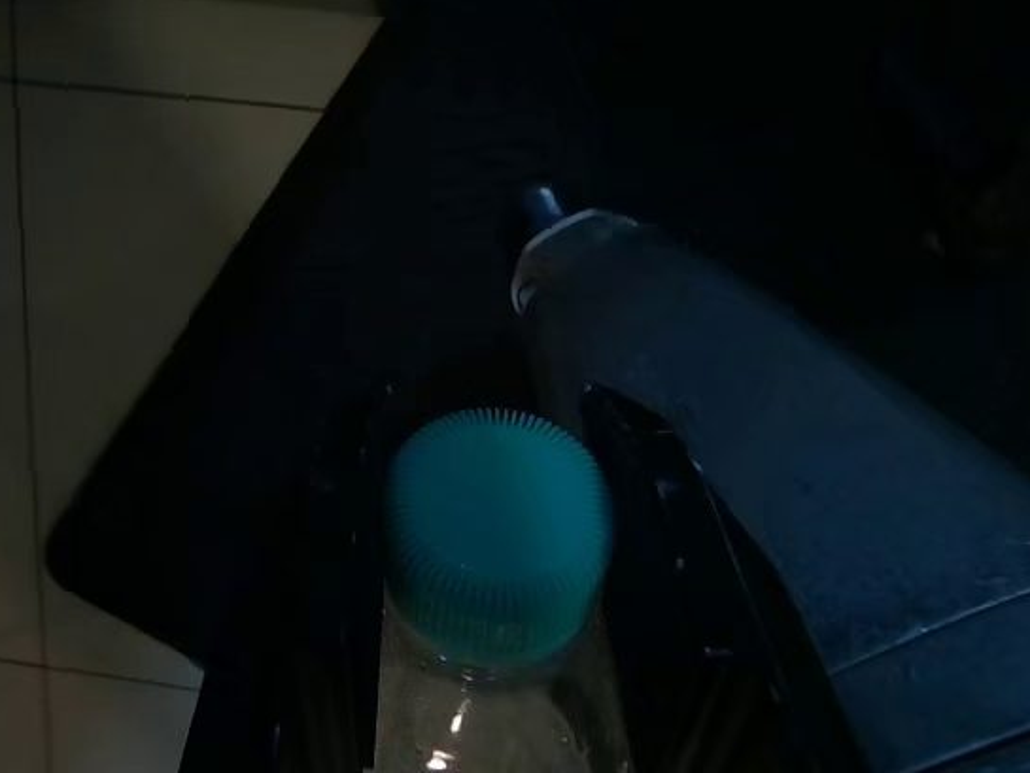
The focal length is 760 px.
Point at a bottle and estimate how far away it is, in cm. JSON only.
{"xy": [496, 669], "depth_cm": 8.5}
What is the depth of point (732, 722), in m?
0.066
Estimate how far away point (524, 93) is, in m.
0.482
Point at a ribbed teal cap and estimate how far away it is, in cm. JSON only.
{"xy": [496, 498], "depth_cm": 8.7}
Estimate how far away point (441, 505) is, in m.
0.086
